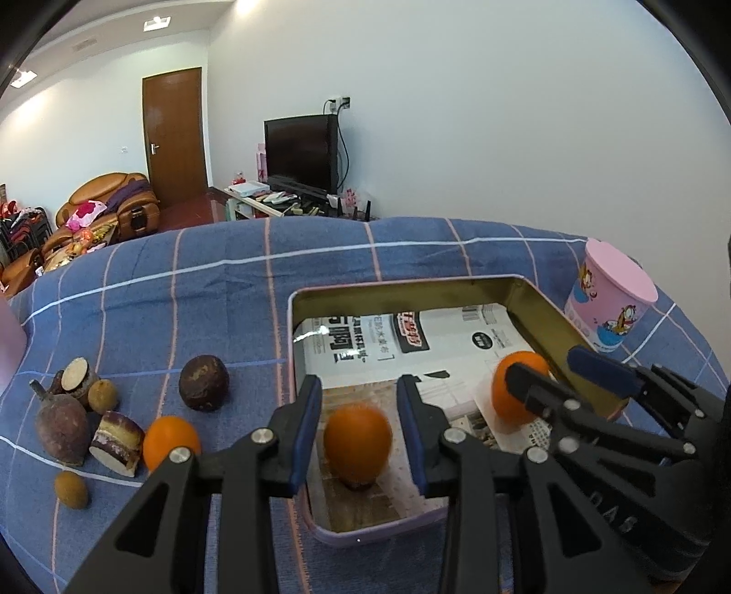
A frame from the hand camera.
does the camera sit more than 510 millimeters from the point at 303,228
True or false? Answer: false
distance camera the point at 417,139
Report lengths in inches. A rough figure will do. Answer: 41 inches
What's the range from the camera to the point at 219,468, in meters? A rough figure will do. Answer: 0.06 meters
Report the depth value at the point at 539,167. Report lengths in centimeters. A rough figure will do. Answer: 72 centimeters
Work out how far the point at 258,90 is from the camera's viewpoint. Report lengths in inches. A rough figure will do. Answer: 68 inches
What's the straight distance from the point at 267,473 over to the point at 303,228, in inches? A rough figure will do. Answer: 8 inches
